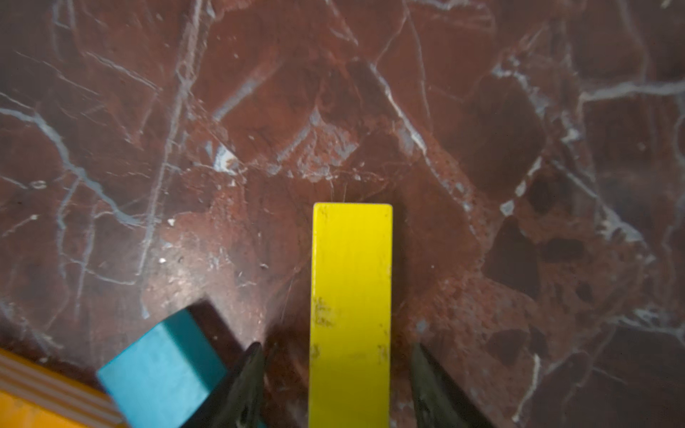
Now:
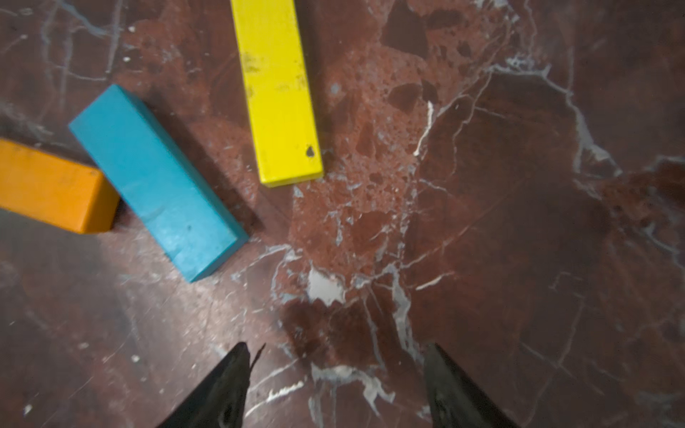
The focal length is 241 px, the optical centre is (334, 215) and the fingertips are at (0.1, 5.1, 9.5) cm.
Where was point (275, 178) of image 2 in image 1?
out of view
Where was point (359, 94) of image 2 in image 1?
[451, 336]
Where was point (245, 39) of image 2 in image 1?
[322, 279]
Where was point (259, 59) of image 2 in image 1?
[335, 311]
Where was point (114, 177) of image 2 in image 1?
out of view
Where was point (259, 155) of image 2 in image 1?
out of view
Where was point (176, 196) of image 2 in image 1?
out of view
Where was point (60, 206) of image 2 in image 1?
out of view
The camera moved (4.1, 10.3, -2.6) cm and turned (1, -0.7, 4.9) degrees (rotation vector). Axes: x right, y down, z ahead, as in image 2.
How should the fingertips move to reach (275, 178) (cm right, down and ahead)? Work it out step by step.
In image 1: out of view, so can't triangulate
Estimated depth ≈ 11.0 cm
Right of the camera = (x − centre x) × depth / focal length = (275 − 334) × 11.0 / 241 = -2.7 cm
Down from the camera = (y − centre y) × depth / focal length = (178 − 215) × 11.0 / 241 = -1.7 cm
Offset = (right, down, depth) − fingertips = (-2.7, -1.7, 11.0) − (0.1, 5.1, 9.5) = (-2.8, -6.8, 1.5) cm
Is that point where the fingertips would close? no
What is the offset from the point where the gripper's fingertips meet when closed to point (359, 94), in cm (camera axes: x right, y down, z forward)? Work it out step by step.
In image 1: (451, 336)
Lens distortion: small
Corrected for the turn = (451, 336) rotated by (-1, 0.7, -4.9) degrees = (466, 331)
Parallax in y = 331 − 94 = 237 px
Pixels from centre = 331 − 215 = 116 px
Depth = (focal length × move down − pixels from centre × move ahead) / parallax = (241 × 10.3 − 116 × (-2.6)) / 237 = (2482.3 − (-301.6)) / 237 = 2783.9 / 237 = 11.7 cm
Right of the camera ≈ 1.2 cm
Down from the camera ≈ -5.5 cm
Offset = (right, down, depth) − fingertips = (1.2, -5.5, 11.7) − (0.1, 5.1, 9.5) = (1.1, -10.6, 2.2) cm
Is that point where the fingertips would close? no
